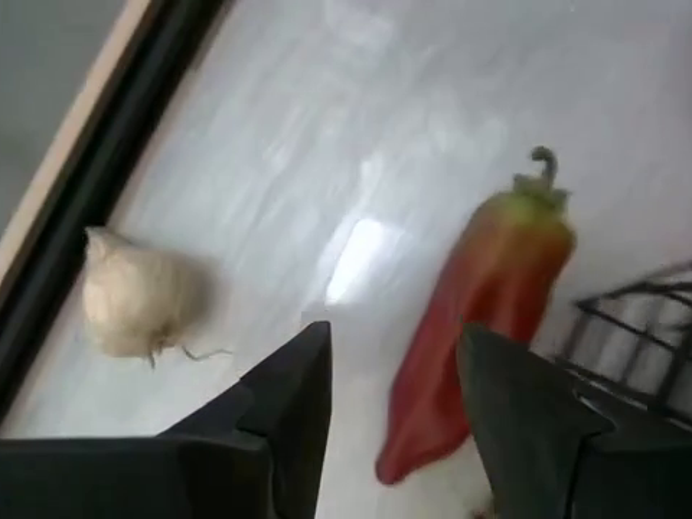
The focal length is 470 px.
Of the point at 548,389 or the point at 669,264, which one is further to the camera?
the point at 669,264

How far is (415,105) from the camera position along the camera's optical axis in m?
0.207

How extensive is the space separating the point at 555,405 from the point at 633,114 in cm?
18.0

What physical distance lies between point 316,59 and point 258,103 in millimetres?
33

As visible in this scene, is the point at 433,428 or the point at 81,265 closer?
the point at 433,428

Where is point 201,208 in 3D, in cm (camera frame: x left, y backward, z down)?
(6.6, -21.4, -2.3)

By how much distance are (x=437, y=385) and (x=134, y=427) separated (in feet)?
0.453

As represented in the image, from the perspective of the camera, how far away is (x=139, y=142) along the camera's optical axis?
219 millimetres

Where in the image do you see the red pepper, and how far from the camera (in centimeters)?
(475, 281), 16.6 centimeters

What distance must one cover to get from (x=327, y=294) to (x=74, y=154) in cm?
12.7

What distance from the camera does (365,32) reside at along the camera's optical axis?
0.696ft

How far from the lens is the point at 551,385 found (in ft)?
0.238

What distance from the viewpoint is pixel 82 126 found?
205 millimetres

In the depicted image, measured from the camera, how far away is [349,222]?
0.207 metres

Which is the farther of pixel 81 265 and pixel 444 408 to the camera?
pixel 81 265

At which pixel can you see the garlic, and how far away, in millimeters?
[140, 300], 175 millimeters

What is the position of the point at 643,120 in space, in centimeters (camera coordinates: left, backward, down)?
(-12.6, -19.5, -5.9)

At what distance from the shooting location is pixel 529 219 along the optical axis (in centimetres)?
16.2

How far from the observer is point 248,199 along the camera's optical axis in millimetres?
212
